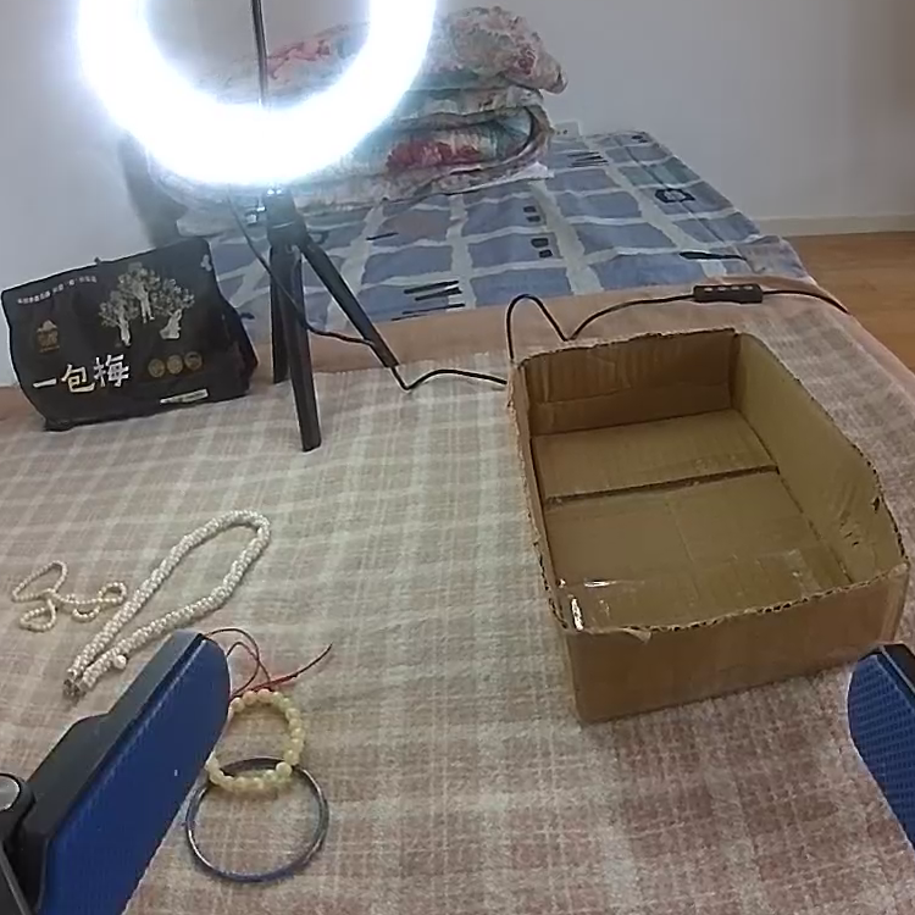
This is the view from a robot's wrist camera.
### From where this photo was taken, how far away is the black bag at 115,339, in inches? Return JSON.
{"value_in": 24.0}

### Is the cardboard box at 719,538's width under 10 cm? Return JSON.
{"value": false}

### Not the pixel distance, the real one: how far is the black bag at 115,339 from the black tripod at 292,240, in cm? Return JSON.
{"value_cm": 20.9}

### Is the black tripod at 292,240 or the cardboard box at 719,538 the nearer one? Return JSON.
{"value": "cardboard box"}

